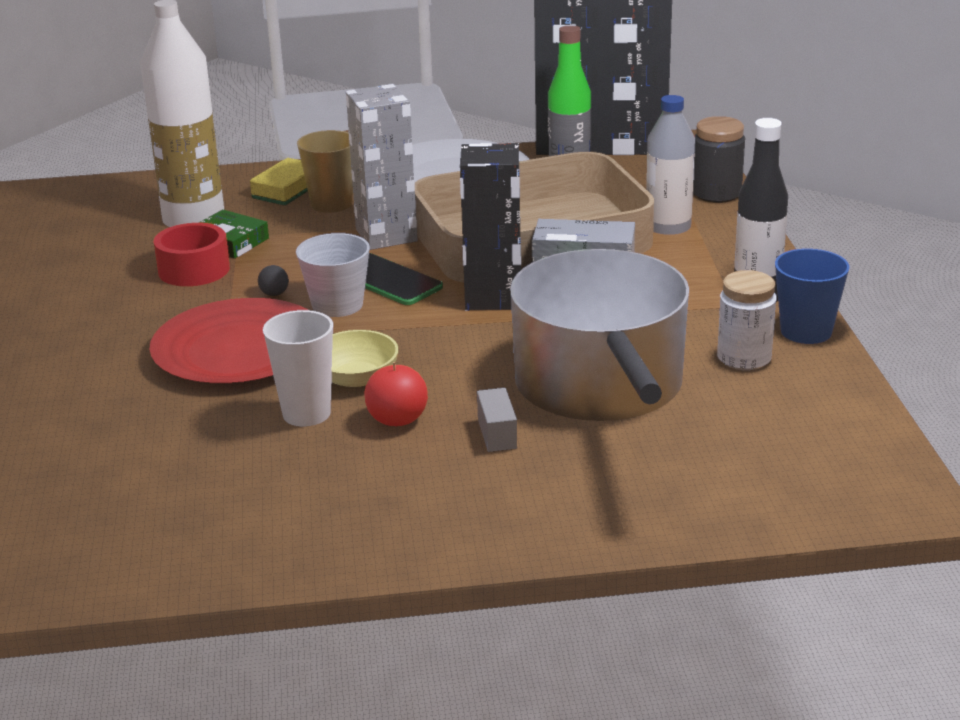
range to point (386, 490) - 1.62 m
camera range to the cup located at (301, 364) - 1.68 m
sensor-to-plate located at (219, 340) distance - 1.90 m
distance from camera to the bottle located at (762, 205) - 1.88 m
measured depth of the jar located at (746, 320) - 1.77 m
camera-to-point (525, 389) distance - 1.77 m
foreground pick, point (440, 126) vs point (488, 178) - Point (488, 178)
